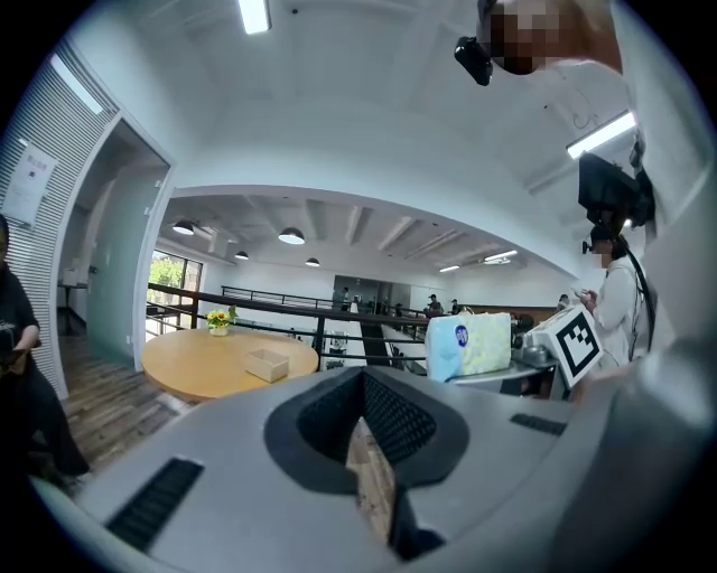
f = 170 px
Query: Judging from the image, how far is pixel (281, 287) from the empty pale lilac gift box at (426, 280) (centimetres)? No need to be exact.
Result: No empty pale lilac gift box visible
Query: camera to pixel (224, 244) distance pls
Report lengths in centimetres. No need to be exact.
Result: 397 centimeters
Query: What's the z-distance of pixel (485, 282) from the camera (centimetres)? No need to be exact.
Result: 519 centimeters
